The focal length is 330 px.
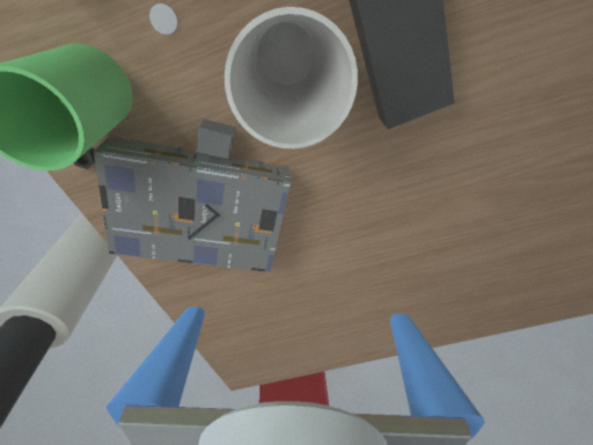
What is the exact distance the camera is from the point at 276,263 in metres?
0.415

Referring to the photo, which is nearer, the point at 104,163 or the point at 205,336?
the point at 104,163

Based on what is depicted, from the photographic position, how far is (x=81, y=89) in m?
0.219

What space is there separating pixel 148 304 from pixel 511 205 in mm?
1796

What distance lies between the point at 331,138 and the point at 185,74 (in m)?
0.143

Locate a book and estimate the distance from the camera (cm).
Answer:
[176, 198], 31.3 cm

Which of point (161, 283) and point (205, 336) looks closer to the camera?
point (161, 283)

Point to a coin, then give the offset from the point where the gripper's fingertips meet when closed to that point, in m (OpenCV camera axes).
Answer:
[163, 19], offset (-0.104, -0.201, 0.110)

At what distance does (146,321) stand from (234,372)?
152.1cm

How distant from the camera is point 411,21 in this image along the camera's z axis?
24.2cm

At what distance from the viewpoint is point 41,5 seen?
0.249 meters

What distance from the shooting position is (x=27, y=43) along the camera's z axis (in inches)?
10.35

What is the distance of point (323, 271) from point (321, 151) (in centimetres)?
16.8

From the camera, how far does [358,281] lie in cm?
44.2

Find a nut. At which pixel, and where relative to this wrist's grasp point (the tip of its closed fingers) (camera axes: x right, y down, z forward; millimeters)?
[86,162], offset (-205, -99, 172)

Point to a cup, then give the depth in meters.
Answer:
(291,78), 0.285 meters

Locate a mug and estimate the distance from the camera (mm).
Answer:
(46, 118), 265 mm

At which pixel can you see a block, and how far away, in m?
[216,139], 0.291 m

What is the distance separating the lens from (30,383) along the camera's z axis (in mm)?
2139

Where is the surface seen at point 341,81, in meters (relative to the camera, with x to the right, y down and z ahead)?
(0.028, -0.089, 0.208)

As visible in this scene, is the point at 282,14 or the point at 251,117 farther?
the point at 251,117

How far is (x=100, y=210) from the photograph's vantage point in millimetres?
356

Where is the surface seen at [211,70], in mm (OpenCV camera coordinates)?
(-73, -131, 281)
